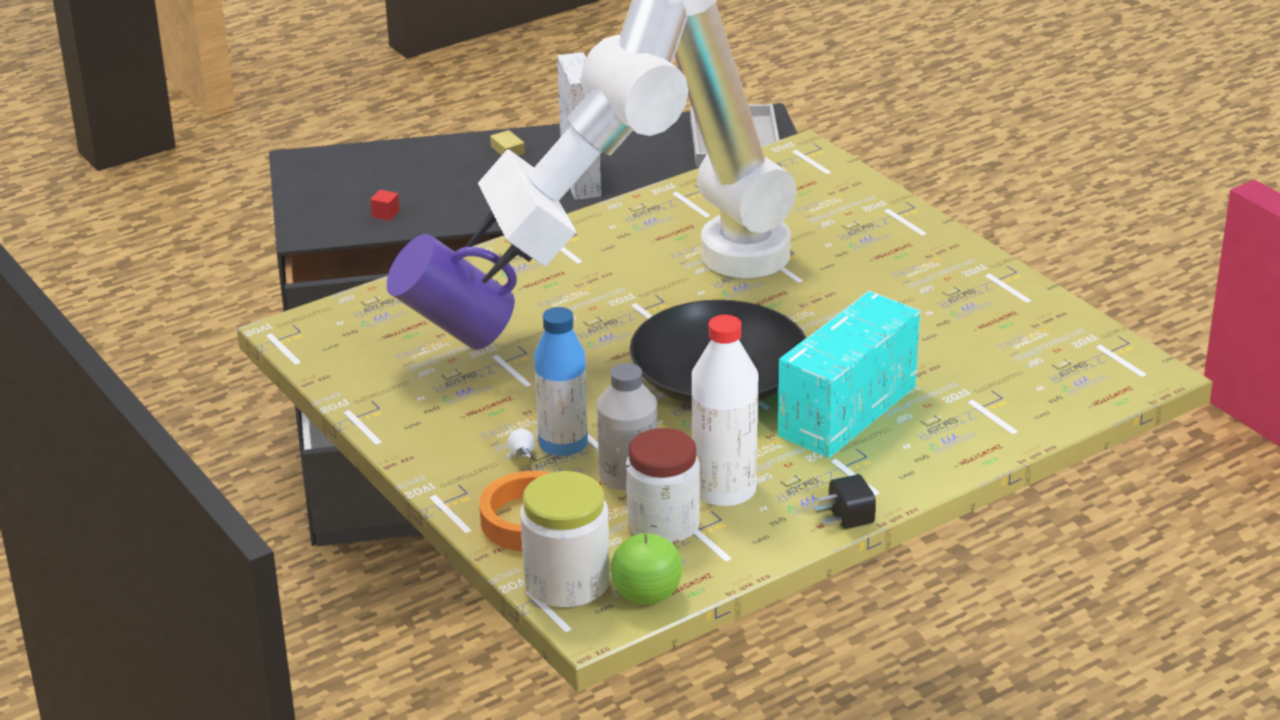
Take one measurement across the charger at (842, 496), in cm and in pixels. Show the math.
Physical span ≈ 4.9 cm
Opposite edges: (838, 478), (849, 527)
Span in pixels = sqrt((849 - 838)^2 + (527 - 478)^2) = 50 px
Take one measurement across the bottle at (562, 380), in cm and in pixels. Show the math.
Physical span ≈ 4.9 cm
Opposite edges: (535, 382), (585, 380)
Span in pixels = sqrt((585 - 535)^2 + (382 - 380)^2) = 50 px
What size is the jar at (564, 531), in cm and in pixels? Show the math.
Physical span ≈ 12.4 cm
Opposite edges: (562, 471), (567, 607)
Span in pixels = sqrt((567 - 562)^2 + (607 - 471)^2) = 136 px
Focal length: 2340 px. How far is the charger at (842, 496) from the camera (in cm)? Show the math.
Distance = focal length * physical span / span in pixels = 2340 * 4.9 / 50 = 229.3 cm
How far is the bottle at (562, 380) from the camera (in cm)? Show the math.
Distance = focal length * physical span / span in pixels = 2340 * 4.9 / 50 = 229.3 cm
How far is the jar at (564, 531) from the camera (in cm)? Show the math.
Distance = focal length * physical span / span in pixels = 2340 * 12.4 / 136 = 213.4 cm
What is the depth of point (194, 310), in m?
4.045
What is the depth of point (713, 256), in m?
2.619
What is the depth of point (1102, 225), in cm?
423.6
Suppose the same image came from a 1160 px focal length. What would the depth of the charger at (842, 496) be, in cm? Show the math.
Distance = focal length * physical span / span in pixels = 1160 * 4.9 / 50 = 113.7 cm
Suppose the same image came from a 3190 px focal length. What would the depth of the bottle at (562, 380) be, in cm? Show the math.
Distance = focal length * physical span / span in pixels = 3190 * 4.9 / 50 = 312.6 cm
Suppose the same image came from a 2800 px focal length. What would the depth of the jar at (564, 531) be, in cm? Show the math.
Distance = focal length * physical span / span in pixels = 2800 * 12.4 / 136 = 255.3 cm
